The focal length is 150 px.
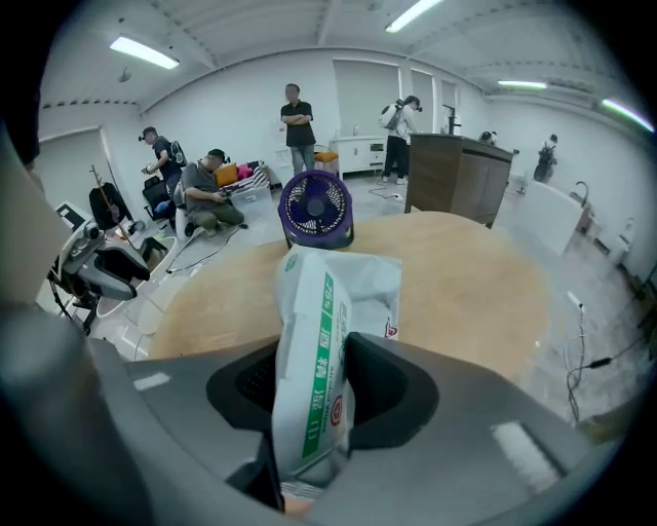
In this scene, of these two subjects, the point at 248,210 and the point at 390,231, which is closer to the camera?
the point at 390,231

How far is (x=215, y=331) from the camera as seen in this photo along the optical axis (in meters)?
0.242

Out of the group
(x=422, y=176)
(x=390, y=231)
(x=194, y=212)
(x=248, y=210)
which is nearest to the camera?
(x=390, y=231)

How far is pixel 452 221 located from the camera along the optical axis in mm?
436

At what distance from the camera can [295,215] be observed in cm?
32.6

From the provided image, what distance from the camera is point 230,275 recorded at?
0.362 meters

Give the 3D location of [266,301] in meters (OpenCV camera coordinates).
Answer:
(-0.118, 0.085, 0.289)

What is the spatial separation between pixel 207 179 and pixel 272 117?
1.951 metres

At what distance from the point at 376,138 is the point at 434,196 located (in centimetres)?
240.5

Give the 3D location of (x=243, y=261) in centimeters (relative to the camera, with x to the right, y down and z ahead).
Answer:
(-22.9, 0.8, 40.1)

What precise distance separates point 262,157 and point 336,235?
10.873ft

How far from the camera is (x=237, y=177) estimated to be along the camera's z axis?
263.6cm

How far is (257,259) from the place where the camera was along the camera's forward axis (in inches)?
15.76

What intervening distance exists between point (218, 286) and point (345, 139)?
3038 millimetres

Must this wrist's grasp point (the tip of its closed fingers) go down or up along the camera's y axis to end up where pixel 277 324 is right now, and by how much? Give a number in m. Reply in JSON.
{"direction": "down", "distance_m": 0.059}

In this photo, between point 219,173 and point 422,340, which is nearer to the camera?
point 422,340

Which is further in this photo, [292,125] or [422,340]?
[292,125]

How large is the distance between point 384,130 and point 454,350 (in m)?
4.099

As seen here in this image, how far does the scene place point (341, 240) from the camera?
391mm

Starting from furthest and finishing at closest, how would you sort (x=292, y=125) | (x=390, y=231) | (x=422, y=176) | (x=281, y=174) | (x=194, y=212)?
(x=281, y=174) → (x=292, y=125) → (x=194, y=212) → (x=422, y=176) → (x=390, y=231)

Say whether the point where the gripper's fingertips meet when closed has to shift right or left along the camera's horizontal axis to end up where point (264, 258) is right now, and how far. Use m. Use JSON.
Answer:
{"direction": "left", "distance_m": 0.160}

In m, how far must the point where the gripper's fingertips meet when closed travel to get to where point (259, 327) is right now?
0.190

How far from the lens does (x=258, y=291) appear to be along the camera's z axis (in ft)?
1.024

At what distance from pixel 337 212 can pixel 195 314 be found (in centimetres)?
39.1

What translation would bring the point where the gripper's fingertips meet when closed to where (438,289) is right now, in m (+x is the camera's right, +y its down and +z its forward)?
(0.222, 0.006, 0.150)

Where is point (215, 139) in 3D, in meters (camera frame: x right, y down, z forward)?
(-2.163, -2.318, 2.180)

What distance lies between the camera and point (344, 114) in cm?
244.2
